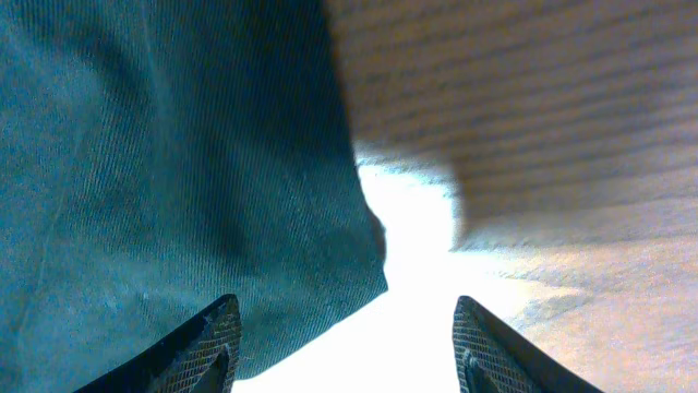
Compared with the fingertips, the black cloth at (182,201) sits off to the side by 5 cm left.
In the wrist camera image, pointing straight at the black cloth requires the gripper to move up.
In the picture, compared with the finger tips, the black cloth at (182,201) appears higher.
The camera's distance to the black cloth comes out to 11 cm.
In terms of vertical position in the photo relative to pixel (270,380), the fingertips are further up.
